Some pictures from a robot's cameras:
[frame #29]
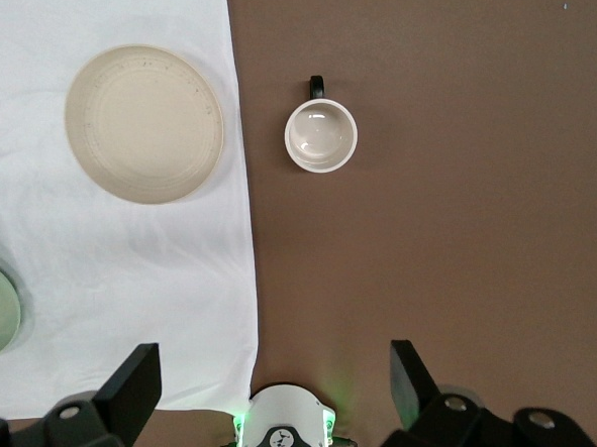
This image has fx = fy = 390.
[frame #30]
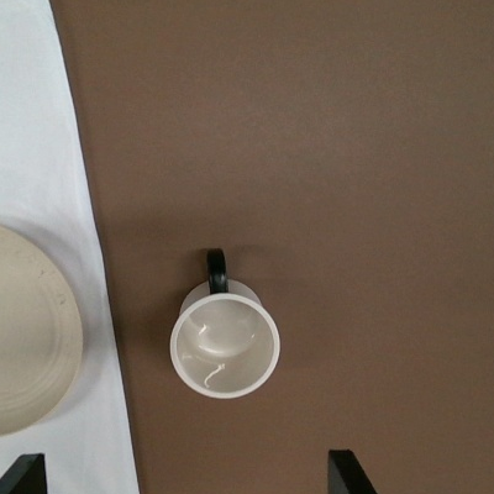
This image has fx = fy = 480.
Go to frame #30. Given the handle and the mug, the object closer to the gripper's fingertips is the handle.
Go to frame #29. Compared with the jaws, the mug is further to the right in the image.
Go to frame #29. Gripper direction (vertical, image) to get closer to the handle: up.
